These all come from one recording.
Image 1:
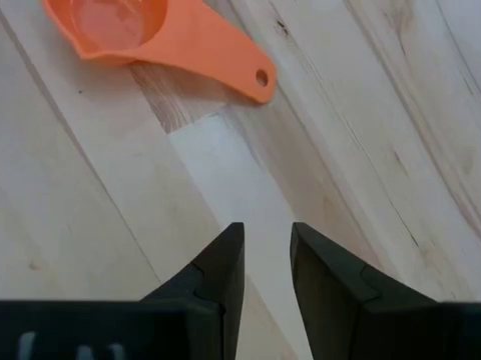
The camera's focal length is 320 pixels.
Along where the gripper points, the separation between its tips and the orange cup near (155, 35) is 8.3 cm.
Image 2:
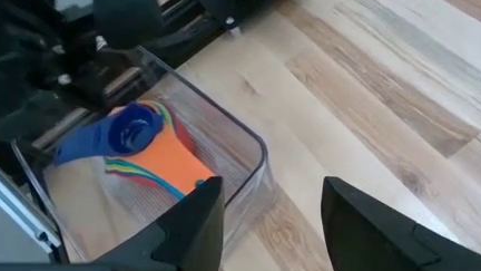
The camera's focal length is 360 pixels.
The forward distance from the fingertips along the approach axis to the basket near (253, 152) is 25.6 cm.
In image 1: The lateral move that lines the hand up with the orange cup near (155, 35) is 5.4 cm left.
